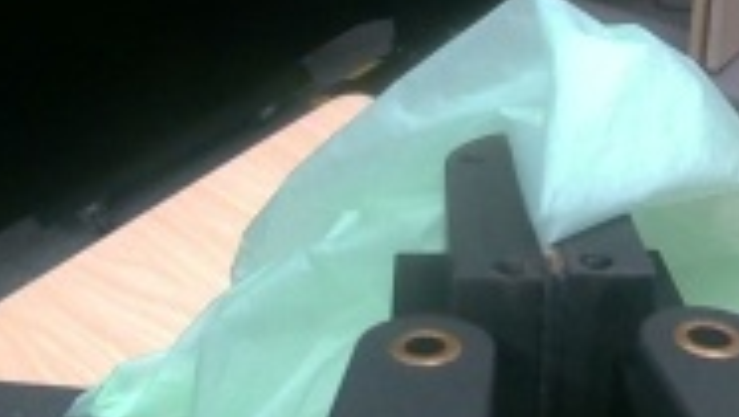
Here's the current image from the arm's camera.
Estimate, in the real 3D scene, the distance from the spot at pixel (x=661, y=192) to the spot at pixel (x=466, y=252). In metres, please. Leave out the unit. 0.031
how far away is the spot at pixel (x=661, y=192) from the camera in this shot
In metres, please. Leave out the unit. 0.099
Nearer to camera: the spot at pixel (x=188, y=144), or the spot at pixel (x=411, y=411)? spot at pixel (x=411, y=411)
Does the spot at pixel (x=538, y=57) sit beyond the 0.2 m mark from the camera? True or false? False
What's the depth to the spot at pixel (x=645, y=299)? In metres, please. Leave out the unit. 0.078
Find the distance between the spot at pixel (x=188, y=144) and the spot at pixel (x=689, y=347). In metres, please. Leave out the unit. 1.415
